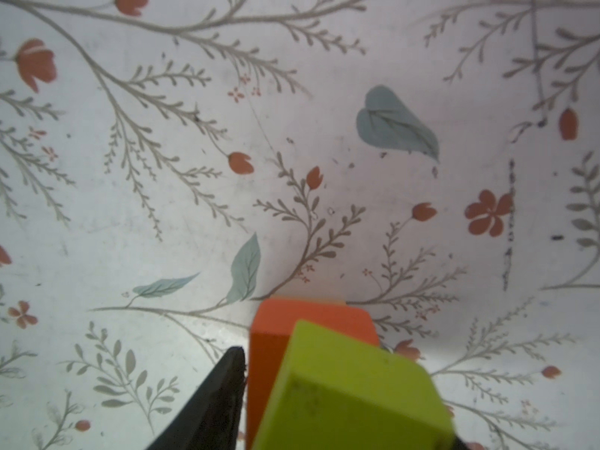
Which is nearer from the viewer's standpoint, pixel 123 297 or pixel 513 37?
pixel 513 37

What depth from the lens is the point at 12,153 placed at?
0.331 ft

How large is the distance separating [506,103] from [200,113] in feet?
0.35

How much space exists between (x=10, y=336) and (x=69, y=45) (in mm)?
119

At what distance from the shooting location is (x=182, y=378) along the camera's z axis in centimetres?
11.5

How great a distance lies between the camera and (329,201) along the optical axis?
94mm

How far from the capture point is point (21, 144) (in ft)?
0.33

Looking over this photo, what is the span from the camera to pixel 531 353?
99 millimetres

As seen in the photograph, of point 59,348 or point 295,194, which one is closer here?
point 295,194

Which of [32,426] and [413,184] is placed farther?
[32,426]

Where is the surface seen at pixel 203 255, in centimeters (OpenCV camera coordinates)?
(-3.8, 1.1, 10.2)

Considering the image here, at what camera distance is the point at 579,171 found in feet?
0.28

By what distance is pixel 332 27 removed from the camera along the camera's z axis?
0.08m

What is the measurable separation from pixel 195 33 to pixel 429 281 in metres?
0.12

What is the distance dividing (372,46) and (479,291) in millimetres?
93

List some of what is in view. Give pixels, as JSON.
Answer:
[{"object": "green block", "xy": [352, 389]}, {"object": "orange-red block", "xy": [313, 319]}]

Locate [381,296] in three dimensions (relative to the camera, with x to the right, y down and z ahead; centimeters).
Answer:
(3.2, 2.7, 10.0)

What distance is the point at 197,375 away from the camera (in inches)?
4.49
